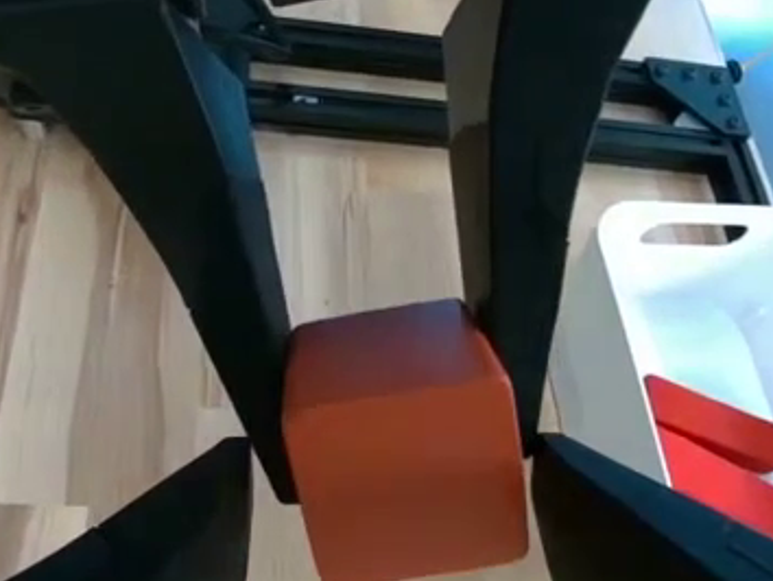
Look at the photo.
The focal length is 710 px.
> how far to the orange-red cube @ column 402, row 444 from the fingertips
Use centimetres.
0.7 centimetres
